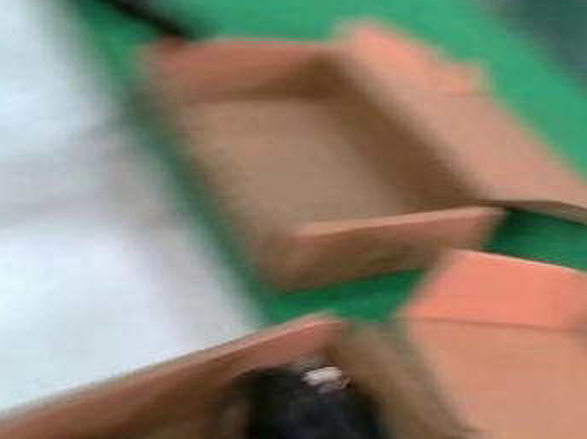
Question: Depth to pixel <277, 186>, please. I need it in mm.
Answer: It's roughly 537 millimetres from the lens.

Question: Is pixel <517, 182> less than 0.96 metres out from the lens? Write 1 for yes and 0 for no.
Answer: 1

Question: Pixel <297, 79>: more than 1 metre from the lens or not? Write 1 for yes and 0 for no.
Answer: 0

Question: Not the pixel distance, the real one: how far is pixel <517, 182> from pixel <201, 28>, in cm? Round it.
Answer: roughly 37 centimetres

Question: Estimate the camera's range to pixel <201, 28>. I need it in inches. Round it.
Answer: The camera is 29 inches from pixel <201, 28>.

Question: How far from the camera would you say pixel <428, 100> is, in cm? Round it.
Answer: I'd say 67 centimetres.

